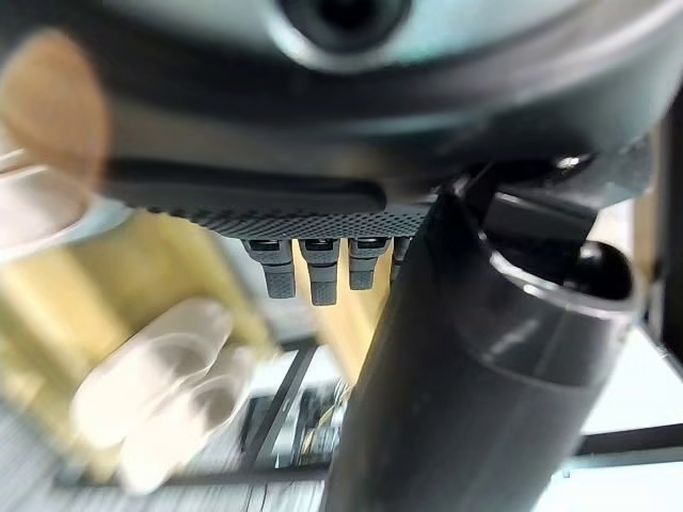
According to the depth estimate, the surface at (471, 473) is 6.6 cm from the camera.
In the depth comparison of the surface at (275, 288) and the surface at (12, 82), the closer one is the surface at (12, 82).
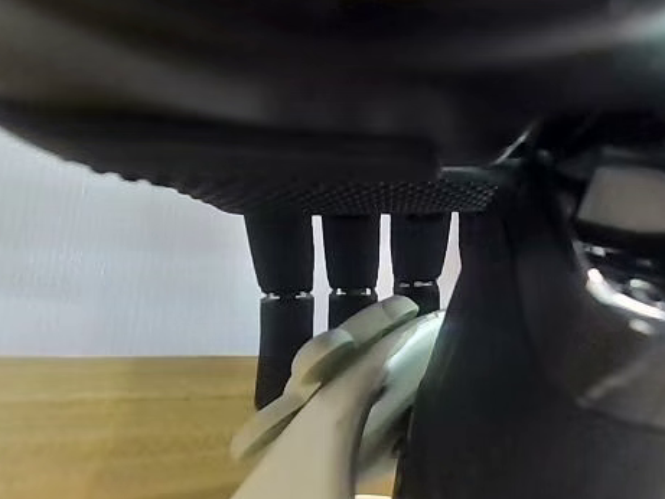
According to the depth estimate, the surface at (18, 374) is 17.3 cm from the camera.
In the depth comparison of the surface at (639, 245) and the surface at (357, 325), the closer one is the surface at (639, 245).
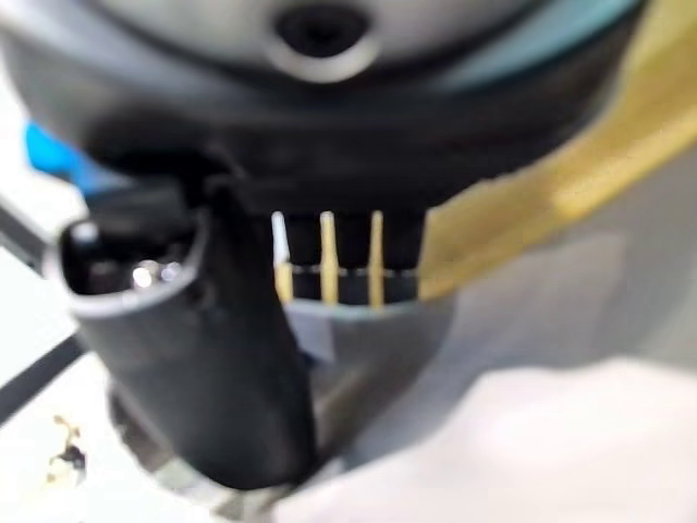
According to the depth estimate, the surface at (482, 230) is 15.5 cm from the camera.
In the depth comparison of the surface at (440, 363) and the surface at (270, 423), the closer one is the surface at (270, 423).
